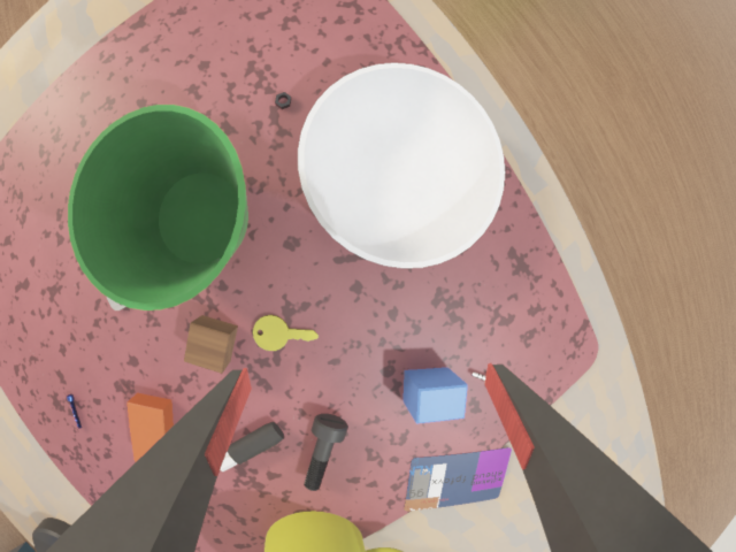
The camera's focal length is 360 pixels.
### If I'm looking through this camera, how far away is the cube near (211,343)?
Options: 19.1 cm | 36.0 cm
19.1 cm

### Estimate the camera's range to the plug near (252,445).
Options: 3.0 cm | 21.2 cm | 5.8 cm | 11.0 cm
21.2 cm

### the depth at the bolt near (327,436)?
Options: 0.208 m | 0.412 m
0.208 m

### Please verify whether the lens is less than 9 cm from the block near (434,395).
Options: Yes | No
No

